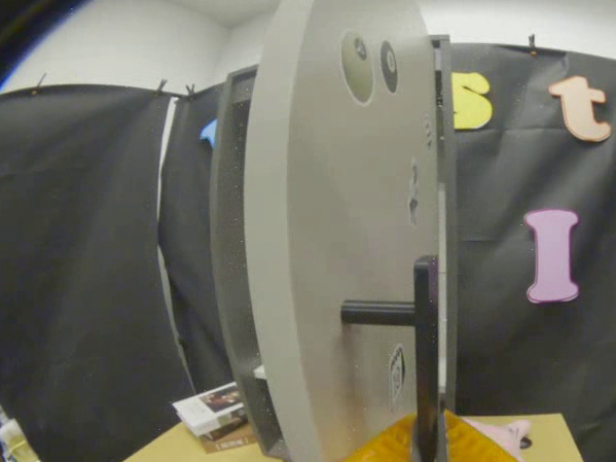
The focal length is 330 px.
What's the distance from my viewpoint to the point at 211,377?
114.2 centimetres
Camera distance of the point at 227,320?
55.2 centimetres
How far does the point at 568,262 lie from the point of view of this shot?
73.9 centimetres
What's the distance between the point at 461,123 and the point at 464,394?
103.9 centimetres
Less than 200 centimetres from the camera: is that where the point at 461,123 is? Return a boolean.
True
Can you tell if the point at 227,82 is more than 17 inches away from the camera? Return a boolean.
True
